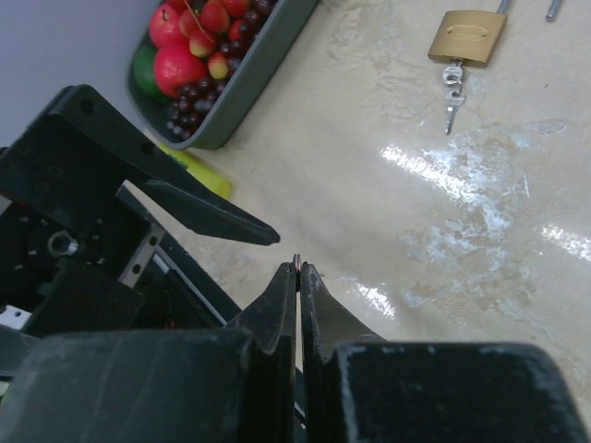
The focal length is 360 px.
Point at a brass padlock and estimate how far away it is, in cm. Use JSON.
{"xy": [468, 34], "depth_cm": 33.6}
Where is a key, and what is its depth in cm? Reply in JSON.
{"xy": [454, 99], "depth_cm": 34.8}
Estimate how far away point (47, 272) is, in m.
0.184
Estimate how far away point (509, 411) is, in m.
0.030
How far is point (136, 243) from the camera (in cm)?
22.4
